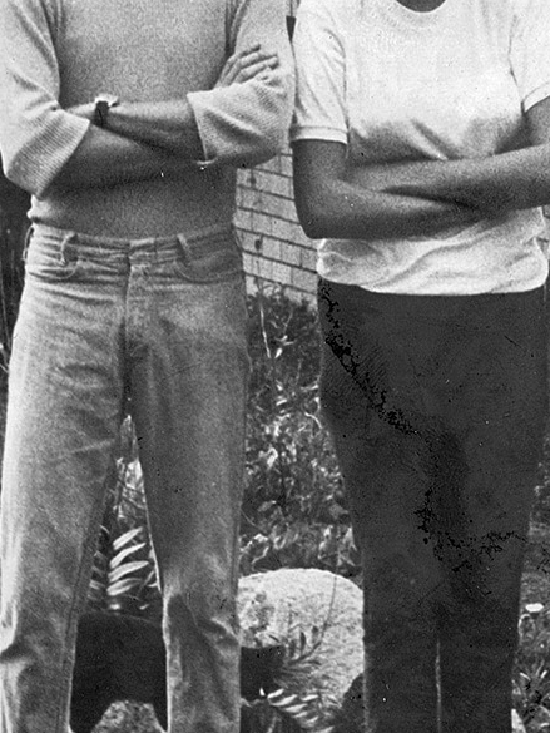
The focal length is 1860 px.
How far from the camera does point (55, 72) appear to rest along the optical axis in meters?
3.84

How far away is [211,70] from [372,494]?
0.96 m

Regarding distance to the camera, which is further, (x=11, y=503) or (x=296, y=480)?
(x=296, y=480)

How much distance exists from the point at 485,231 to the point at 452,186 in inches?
5.1

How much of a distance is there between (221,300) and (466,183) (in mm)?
568

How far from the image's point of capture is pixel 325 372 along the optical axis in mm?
3926

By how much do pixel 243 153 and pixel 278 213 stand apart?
7.34 meters

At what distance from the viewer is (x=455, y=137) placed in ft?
12.7

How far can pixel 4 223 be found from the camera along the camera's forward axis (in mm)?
9594

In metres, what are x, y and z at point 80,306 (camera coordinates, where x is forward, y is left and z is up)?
(3.84, 0.40, 0.12)

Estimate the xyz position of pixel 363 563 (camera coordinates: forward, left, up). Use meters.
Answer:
(3.91, -0.19, -0.41)

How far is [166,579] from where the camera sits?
3978mm

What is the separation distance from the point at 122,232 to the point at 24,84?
0.36 m

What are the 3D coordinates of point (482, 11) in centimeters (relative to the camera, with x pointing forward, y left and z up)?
(390, -44, 75)

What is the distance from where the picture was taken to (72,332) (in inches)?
151

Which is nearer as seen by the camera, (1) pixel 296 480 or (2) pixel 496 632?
(2) pixel 496 632

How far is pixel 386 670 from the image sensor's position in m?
3.90

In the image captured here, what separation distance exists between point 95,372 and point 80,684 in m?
1.87

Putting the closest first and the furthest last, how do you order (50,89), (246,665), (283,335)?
(50,89), (246,665), (283,335)

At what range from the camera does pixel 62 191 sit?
388cm

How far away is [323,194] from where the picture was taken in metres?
3.84

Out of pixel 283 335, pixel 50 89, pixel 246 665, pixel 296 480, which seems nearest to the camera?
pixel 50 89

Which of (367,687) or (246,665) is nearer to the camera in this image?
(367,687)
